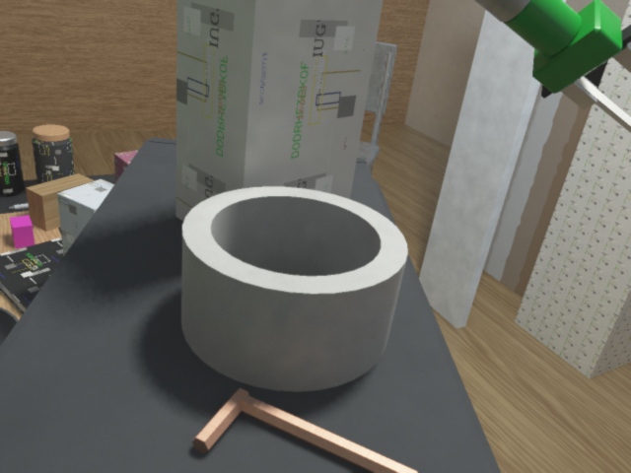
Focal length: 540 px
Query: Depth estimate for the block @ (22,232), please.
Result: The z-distance from the camera to the block @ (22,232) is 0.894 m.
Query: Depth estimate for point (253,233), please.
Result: The z-distance from the camera to point (253,233) is 0.278 m.
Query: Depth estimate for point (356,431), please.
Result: The z-distance from the camera to point (356,431) is 0.206 m.
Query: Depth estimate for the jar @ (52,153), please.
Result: The z-distance from the camera to the jar @ (52,153) is 1.022 m.
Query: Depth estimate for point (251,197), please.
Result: The z-distance from the camera to point (251,197) is 0.268 m.
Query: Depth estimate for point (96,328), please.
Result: The z-distance from the camera to point (96,328) is 0.240 m.
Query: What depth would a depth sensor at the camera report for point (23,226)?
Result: The distance from the camera to point (23,226) is 0.892 m.
